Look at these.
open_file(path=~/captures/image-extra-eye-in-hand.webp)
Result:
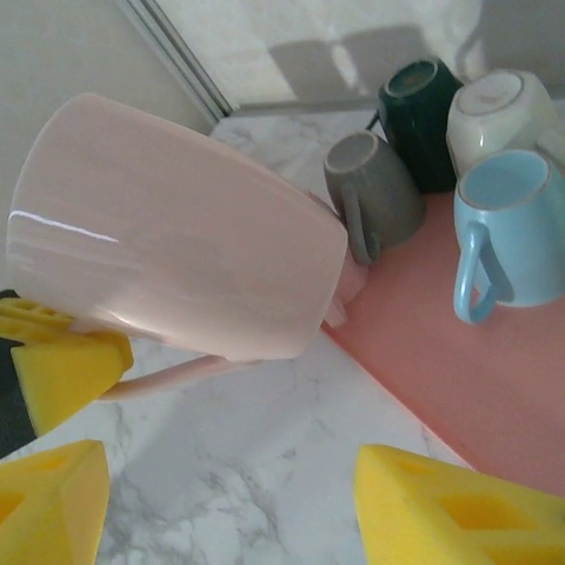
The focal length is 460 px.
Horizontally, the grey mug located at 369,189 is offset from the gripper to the right.
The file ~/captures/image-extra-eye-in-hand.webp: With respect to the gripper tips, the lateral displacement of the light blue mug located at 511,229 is 0.188 m to the right.
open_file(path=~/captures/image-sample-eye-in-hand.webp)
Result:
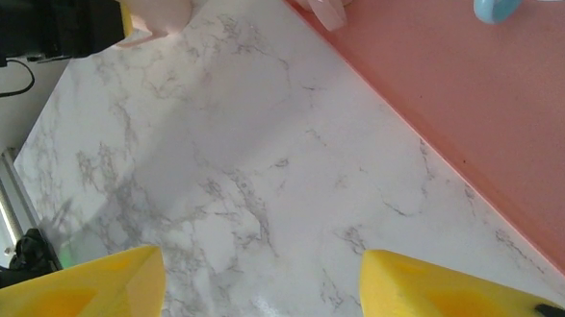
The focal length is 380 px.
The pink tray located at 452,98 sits 0.266 m from the camera.
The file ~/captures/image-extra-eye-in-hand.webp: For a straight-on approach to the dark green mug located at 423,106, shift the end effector 0.166 m to the right and 0.047 m up.
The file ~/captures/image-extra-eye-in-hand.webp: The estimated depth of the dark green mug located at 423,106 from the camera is 0.403 m.
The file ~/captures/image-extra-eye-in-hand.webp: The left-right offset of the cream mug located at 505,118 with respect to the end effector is 0.201 m to the right.
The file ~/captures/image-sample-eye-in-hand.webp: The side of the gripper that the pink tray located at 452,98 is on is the right.
